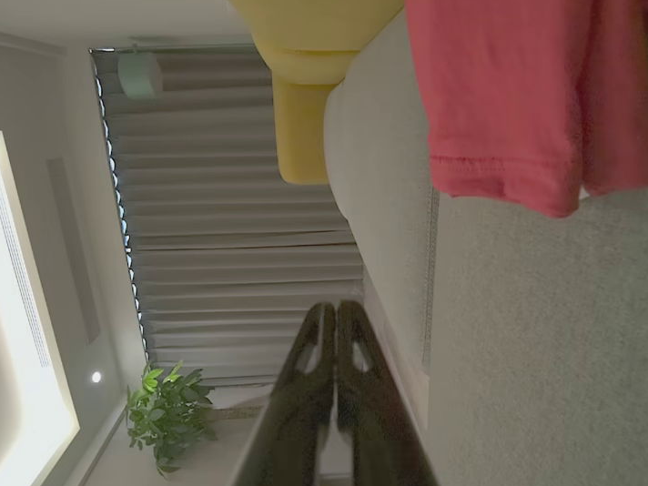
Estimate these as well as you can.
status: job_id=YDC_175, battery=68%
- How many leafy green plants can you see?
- Just one
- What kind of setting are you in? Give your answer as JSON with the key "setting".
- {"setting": "indoor room with a sofa, curtains and a ceiling light"}
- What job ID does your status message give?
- YDC_175
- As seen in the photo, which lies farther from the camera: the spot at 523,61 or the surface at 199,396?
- The surface at 199,396.
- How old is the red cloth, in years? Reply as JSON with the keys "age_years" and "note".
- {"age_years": null, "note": "The cloth's age can't be told from the photo."}
